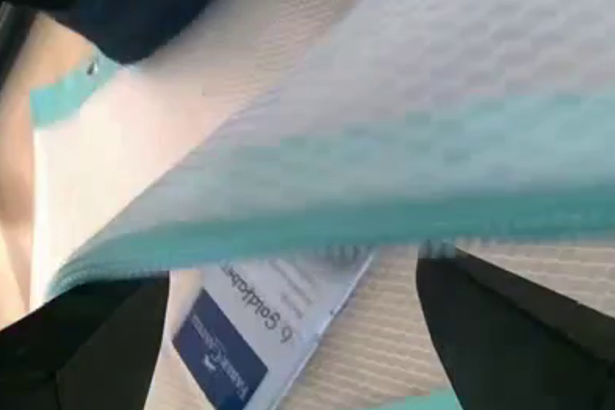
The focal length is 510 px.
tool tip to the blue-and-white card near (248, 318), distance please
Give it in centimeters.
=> 9.0 centimeters
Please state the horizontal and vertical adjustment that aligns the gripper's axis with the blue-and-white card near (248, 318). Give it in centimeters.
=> left: 1.3 centimeters, down: 6.1 centimeters
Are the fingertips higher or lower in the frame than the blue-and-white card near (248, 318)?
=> higher
